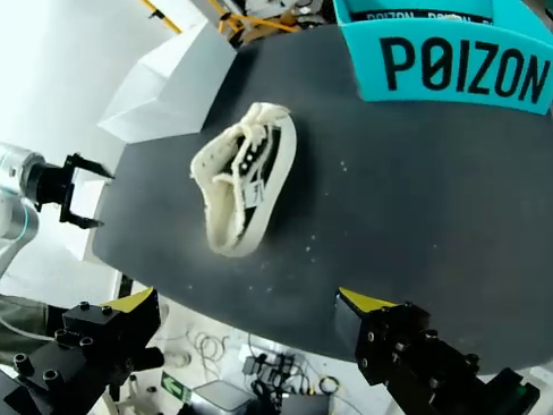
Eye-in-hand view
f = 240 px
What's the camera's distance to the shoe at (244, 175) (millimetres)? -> roughly 307mm
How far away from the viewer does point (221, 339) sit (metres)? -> roughly 1.114m
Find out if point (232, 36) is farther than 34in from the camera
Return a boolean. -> true
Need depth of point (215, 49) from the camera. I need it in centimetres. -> roughly 51.1cm
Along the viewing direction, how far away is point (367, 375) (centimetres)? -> roughly 7.0cm
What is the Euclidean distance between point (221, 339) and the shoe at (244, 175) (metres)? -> roughly 1.124m
